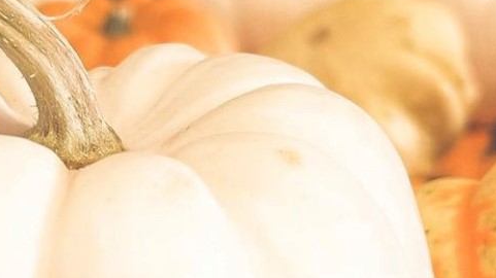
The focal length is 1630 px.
Q: Tell me the distance from the viewpoint to the pale yellow pumpkin at (391, 67).
[A] 16.5 centimetres
[B] 8.3 centimetres
[C] 32.7 centimetres
[D] 64.8 centimetres
A: D
